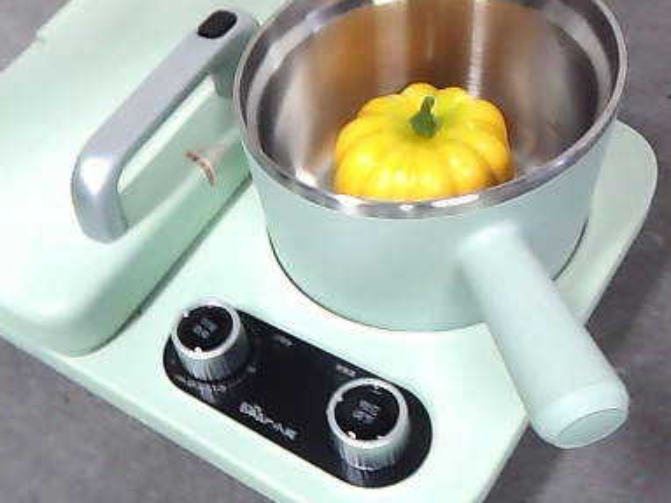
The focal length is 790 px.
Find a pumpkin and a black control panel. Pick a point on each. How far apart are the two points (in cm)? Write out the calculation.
Pumpkin: pixel (421, 142), depth ≈ 35.0 cm
Black control panel: pixel (296, 398), depth ≈ 35.4 cm
Offset across the image ≈ 12.6 cm
Depth offset = 35.4 − 35.0 = 0.4 cm
Straight-line distance = √(offset across the image² + depth offset²) = √(12.6² + 0.4²) = 12.6 cm
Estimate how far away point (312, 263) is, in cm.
35.2
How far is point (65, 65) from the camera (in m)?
0.466
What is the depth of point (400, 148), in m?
0.351
